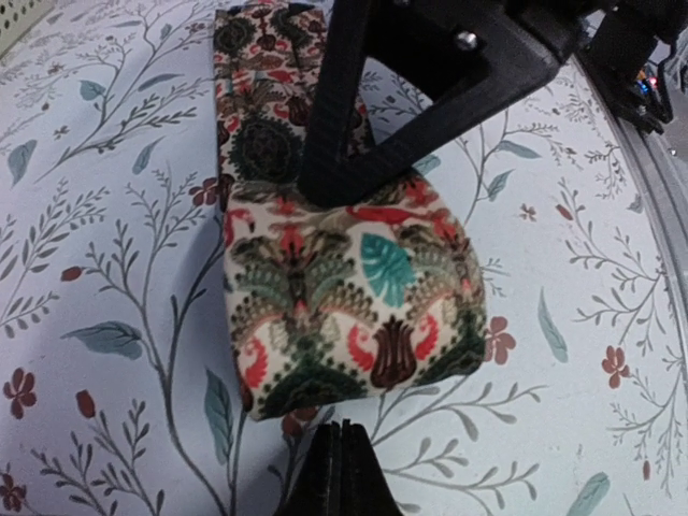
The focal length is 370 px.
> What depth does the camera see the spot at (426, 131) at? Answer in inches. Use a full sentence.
From where the picture was taken, the spot at (426, 131) is about 3.7 in away.
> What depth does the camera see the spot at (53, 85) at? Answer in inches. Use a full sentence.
From where the picture was taken, the spot at (53, 85) is about 6.6 in away.
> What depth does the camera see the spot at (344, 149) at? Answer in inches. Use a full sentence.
From where the picture was taken, the spot at (344, 149) is about 4.1 in away.
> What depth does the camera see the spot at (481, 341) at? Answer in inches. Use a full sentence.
From where the picture was taken, the spot at (481, 341) is about 3.2 in away.
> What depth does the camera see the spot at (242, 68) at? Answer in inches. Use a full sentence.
From where the picture was taken, the spot at (242, 68) is about 6.9 in away.
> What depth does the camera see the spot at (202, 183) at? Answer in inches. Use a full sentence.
From where the picture was taken, the spot at (202, 183) is about 5.5 in away.
